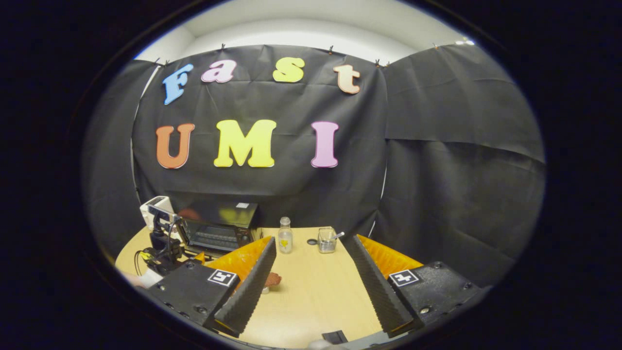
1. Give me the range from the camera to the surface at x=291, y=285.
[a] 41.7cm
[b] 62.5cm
a
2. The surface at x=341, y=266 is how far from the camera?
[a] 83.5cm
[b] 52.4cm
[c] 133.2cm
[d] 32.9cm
b
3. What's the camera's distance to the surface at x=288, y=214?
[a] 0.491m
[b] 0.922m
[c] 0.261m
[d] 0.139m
b
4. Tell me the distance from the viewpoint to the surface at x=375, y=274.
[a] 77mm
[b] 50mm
a
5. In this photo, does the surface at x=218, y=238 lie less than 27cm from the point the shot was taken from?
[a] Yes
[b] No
b
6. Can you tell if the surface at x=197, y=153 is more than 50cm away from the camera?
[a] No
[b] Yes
b
